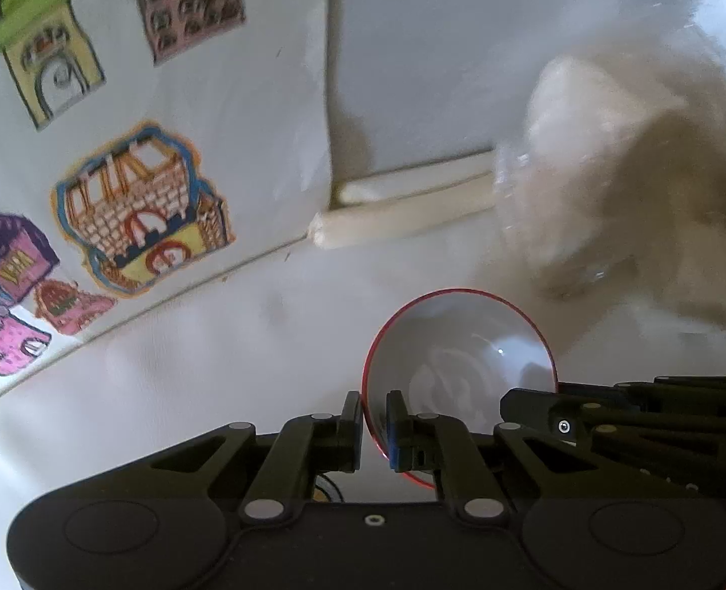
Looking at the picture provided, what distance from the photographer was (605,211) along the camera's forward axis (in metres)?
0.150

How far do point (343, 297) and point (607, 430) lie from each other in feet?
0.523

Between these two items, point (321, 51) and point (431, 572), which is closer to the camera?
point (431, 572)

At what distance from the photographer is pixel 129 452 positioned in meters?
0.177

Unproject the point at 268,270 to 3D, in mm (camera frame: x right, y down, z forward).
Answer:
(-57, -15, 223)

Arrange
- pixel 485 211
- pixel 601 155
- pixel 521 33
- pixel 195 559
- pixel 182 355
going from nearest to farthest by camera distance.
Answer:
pixel 195 559 < pixel 601 155 < pixel 521 33 < pixel 182 355 < pixel 485 211

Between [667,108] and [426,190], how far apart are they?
148 millimetres

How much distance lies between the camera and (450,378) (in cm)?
17.0

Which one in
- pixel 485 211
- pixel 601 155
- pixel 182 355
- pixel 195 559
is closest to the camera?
pixel 195 559

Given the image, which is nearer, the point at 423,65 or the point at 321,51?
the point at 321,51

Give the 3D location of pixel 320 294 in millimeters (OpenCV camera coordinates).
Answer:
(-25, 0, 219)

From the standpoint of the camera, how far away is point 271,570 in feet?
0.141

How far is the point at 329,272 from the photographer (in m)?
0.224

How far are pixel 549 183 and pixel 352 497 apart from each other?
184 millimetres

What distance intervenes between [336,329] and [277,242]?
63mm

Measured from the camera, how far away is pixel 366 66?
14.6 centimetres

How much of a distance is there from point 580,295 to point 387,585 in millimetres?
235

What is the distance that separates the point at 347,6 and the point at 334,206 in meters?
0.122

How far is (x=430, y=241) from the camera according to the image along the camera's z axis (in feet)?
0.764

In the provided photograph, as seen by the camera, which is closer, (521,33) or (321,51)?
(321,51)

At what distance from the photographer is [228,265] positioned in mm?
216

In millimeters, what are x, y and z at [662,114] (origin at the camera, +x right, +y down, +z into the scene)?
(118, -74, 100)

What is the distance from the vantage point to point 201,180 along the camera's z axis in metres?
0.158
